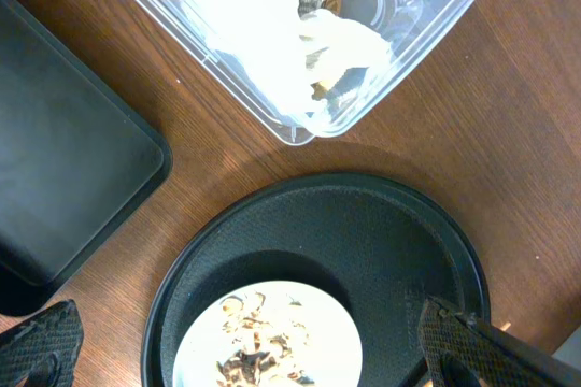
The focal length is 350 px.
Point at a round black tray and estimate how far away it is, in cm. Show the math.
Location: (344, 232)
Edge pixels: (163, 280), (483, 278)
Apparent size = sqrt((483 - 163)^2 + (280 - 278)^2) = 320 px
Actual size: about 33.3 cm
Depth = focal length * actual size / apparent size = 350 * 33.3 / 320 = 36.4 cm
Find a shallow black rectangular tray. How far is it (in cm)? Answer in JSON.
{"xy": [41, 160], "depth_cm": 29.1}
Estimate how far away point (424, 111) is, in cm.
35.0
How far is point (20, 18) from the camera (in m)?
0.273
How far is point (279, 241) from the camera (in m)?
0.338
